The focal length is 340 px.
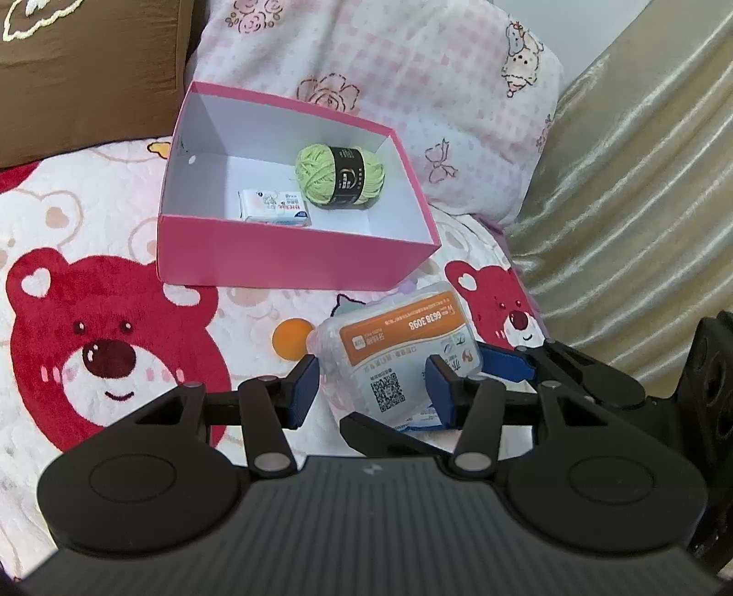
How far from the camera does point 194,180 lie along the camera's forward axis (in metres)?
0.367

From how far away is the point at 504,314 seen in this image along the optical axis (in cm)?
52.2

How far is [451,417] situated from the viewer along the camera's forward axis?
100mm

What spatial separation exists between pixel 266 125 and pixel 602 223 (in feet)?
2.630

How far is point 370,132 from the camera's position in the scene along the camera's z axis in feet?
1.446

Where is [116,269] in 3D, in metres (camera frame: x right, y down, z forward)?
(-0.251, -0.013, 0.270)

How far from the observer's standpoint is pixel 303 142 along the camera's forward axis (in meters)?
0.427

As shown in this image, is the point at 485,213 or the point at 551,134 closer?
the point at 485,213

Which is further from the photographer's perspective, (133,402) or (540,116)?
(540,116)

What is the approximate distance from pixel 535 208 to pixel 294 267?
80.2 cm

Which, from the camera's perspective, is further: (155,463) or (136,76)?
(136,76)

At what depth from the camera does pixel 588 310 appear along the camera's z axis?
72.1cm

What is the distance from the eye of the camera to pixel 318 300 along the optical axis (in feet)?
1.252

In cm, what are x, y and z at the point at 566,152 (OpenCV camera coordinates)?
(53.4, -35.1, 77.0)

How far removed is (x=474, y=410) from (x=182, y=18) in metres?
0.472

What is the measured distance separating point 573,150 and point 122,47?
0.980 m

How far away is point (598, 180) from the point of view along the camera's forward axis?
0.730 metres
